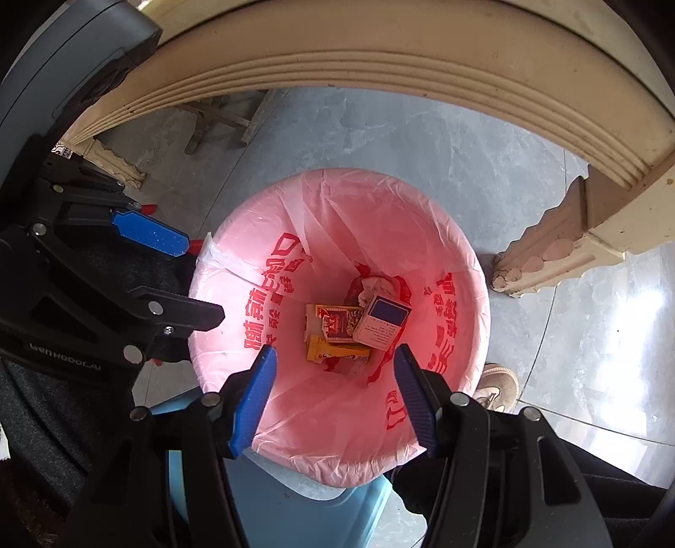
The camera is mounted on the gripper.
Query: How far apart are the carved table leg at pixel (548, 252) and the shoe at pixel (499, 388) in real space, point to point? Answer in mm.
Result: Roughly 217 mm in a straight line.
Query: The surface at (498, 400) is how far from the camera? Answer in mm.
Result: Roughly 300 mm.
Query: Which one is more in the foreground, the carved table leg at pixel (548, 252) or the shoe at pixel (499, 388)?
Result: The carved table leg is closest.
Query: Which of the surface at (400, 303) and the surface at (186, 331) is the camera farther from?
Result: I think the surface at (400, 303).
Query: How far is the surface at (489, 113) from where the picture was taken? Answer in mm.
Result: Close to 105 mm.
